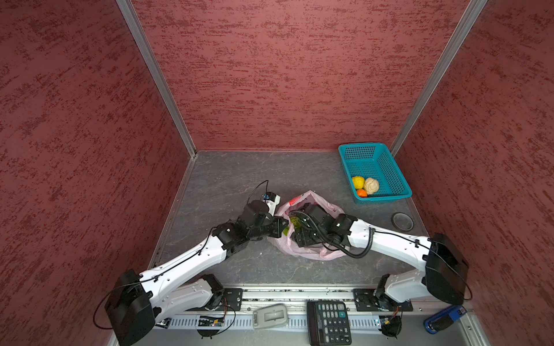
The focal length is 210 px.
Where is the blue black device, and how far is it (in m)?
(446, 316), 0.694 m
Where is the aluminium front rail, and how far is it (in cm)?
(295, 299), 76.8 cm
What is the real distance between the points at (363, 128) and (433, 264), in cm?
85.2
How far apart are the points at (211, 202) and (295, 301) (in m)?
0.57
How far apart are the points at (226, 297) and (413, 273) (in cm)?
61.4
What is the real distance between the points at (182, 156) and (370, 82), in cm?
103.8
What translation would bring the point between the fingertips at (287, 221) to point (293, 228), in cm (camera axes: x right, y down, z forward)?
2.3, 1.5, -3.8
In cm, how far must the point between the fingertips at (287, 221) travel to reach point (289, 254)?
11.3
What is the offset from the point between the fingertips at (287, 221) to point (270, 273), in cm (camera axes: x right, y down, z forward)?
-6.3, 21.2, 4.1
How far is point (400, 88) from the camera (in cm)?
97.5
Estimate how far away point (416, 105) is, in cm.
101.7
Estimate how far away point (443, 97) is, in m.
0.89
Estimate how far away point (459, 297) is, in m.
0.43
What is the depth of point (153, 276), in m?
0.43
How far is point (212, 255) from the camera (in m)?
0.51
